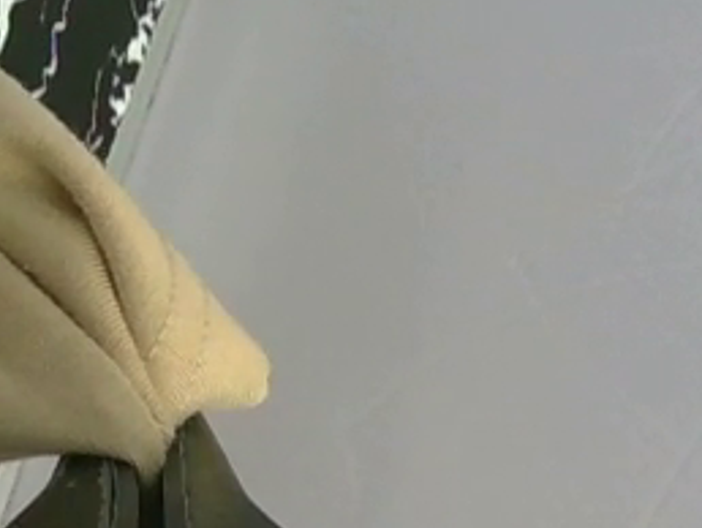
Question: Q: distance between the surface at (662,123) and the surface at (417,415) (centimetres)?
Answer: roughly 17.0 cm

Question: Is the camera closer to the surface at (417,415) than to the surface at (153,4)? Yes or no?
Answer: yes

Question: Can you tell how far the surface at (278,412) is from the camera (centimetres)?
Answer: roughly 53.3 cm

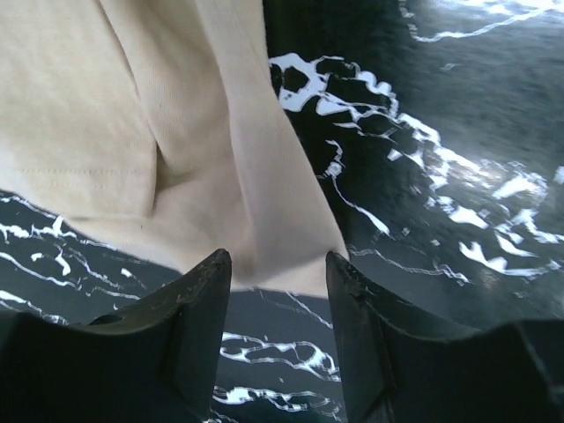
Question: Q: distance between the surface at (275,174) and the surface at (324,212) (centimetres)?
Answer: roughly 2.8 cm

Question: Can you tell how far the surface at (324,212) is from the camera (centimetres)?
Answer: roughly 14.9 cm

